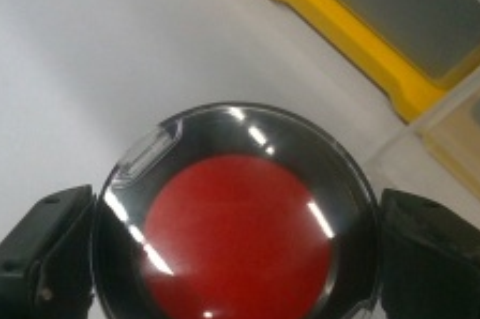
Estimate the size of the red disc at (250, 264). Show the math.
Actual size ≈ 3.4 cm
Endpoints: (168, 183), (303, 317)
Size in the image = √((303 − 168)² + (317 − 183)²) = 190 px
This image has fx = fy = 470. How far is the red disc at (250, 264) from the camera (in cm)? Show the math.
Distance from the camera = focal length × actual size ÷ size in the image = 470 × 3.4 ÷ 190 = 8.4 cm
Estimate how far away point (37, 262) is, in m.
0.069
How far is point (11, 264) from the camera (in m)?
0.069
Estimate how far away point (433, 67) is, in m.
0.219
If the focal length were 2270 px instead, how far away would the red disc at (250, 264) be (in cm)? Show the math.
Distance from the camera = focal length × actual size ÷ size in the image = 2270 × 3.4 ÷ 190 = 40.6 cm
